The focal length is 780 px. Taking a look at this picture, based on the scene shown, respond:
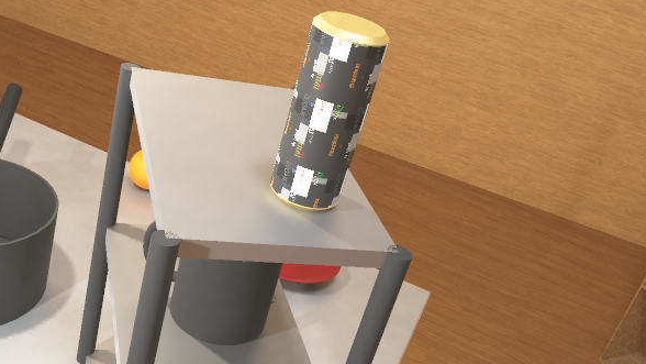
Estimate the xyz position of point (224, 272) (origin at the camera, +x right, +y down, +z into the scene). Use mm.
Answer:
(-80, 73, 635)

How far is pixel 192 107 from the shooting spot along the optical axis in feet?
2.195

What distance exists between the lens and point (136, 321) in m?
0.510

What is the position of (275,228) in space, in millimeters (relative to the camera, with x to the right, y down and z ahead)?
(-33, 31, 532)

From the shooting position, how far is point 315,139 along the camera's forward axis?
0.535 m

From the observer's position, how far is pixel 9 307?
873 millimetres

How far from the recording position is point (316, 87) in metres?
0.521

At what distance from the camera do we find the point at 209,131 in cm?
63.6

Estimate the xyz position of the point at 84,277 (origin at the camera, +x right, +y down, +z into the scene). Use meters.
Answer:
(-0.305, 0.122, 0.991)

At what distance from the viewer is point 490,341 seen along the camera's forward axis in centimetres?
246.4

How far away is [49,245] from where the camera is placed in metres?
0.903

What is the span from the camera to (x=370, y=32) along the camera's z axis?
1.698 feet
